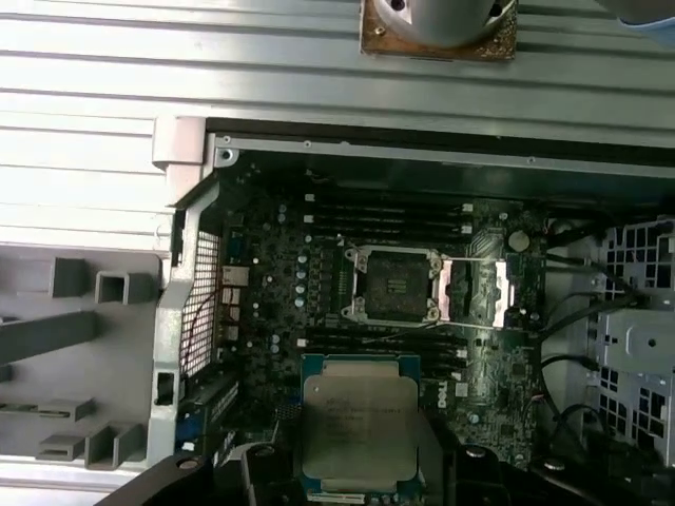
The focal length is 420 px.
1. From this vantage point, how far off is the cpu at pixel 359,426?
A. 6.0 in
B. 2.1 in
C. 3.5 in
A
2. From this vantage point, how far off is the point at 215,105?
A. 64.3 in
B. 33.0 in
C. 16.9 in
C
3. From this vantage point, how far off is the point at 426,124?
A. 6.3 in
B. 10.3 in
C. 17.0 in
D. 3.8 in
C
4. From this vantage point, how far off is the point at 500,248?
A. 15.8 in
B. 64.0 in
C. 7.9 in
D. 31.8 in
A
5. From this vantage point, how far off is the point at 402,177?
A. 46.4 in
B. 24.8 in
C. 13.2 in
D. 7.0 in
C
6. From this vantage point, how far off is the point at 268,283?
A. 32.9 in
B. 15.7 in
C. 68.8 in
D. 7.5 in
B
